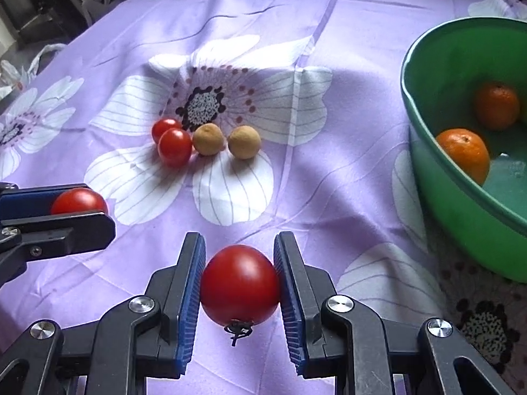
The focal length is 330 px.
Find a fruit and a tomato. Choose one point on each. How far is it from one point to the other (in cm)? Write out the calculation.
Fruit: pixel (465, 147), depth ≈ 17.1 cm
Tomato: pixel (176, 144), depth ≈ 26.6 cm
Offset in the image plane ≈ 18.9 cm
Depth offset = 26.6 - 17.1 = 9.5 cm
Distance = √(offset in the image plane² + depth offset²) = √(18.9² + 9.5²) = 21.2 cm
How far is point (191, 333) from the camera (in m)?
0.079
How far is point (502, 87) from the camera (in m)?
0.196
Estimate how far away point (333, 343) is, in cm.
6.9
